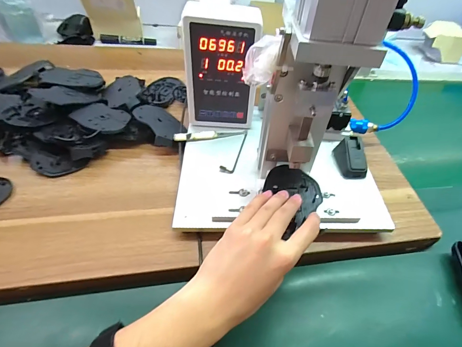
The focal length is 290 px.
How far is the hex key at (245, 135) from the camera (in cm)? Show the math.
Edges: (247, 132), (219, 171)
Physical size ≈ 7.7 cm
Apparent size = √((247 - 219)² + (171 - 132)²) = 48 px
Depth = focal length · physical size / apparent size = 290 · 7.7 / 48 = 46.5 cm
